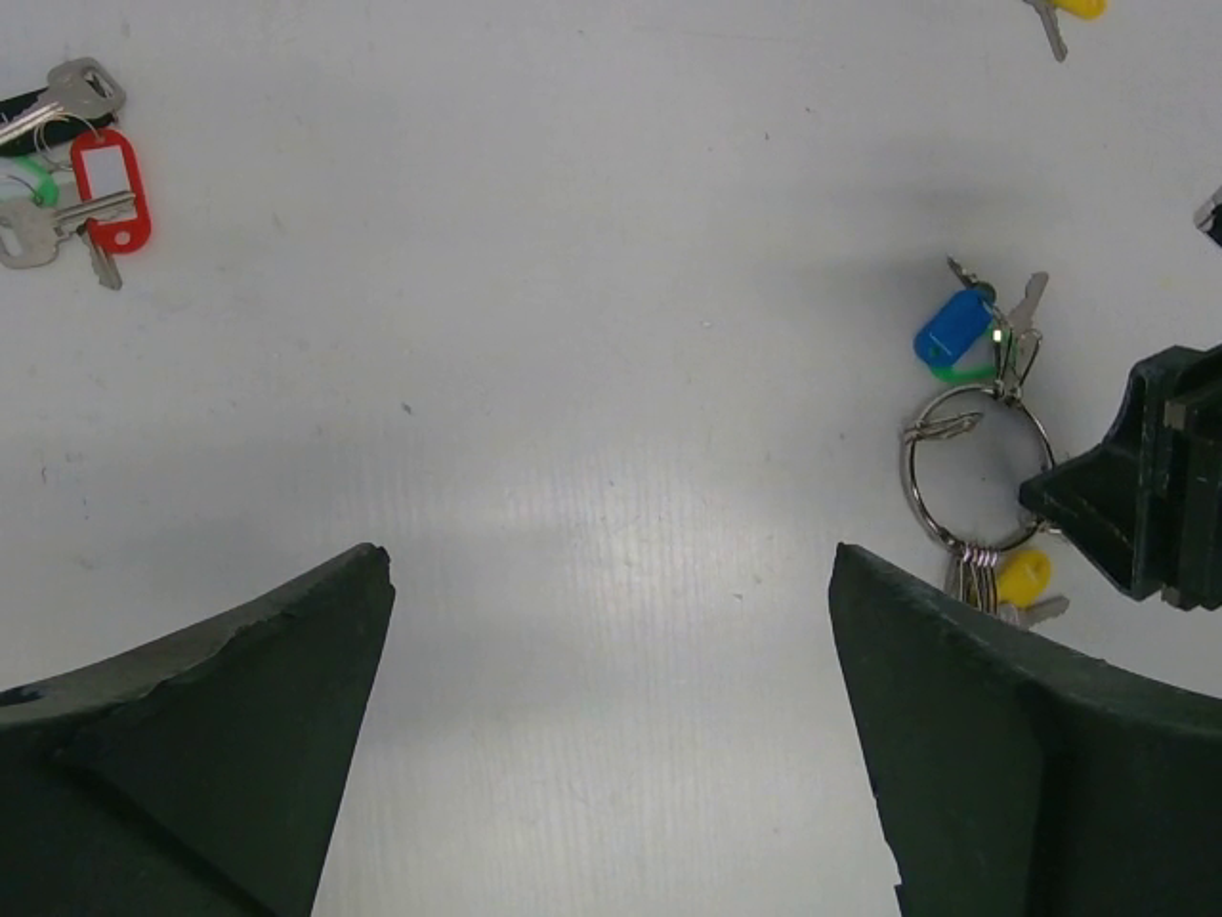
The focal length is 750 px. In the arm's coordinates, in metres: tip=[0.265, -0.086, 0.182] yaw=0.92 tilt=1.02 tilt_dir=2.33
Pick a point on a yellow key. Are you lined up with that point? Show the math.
Yellow key: at (1024, 577)
Spot straight below the gripper: (519, 557)
Error right in the image ~ 0.241 m
Error up in the image ~ -0.010 m
Image right, in the arm's axes = (cos(yaw), sin(yaw)) = (cos(0.92), sin(0.92)) = (0.606, 0.796)
Image up, in the arm's axes = (-sin(yaw), cos(yaw)) = (-0.796, 0.606)
Move = error right * image right + error up * image up = 0.241 * (0.606, 0.796) + (-0.010) * (-0.796, 0.606) = (0.154, 0.186) m
New position = tip + move = (0.265, -0.086) + (0.154, 0.186) = (0.419, 0.100) m
Distance to move = sqrt(0.154**2 + 0.186**2) = 0.241 m
Lined up (within 0.02 m)? 0.241 >= 0.02, so no
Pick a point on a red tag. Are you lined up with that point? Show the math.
Red tag: at (104, 157)
Spot straight below the gripper: (519, 557)
Error right in the image ~ -0.164 m
Error up in the image ~ 0.151 m
Image right, in the arm's axes = (cos(yaw), sin(yaw)) = (cos(0.92), sin(0.92)) = (0.606, 0.796)
Image up, in the arm's axes = (-sin(yaw), cos(yaw)) = (-0.796, 0.606)
Move = error right * image right + error up * image up = -0.164 * (0.606, 0.796) + 0.151 * (-0.796, 0.606) = (-0.220, -0.039) m
New position = tip + move = (0.265, -0.086) + (-0.220, -0.039) = (0.045, -0.125) m
Distance to move = sqrt((-0.220)**2 + (-0.039)**2) = 0.223 m
Lined up (within 0.02 m)? 0.223 >= 0.02, so no
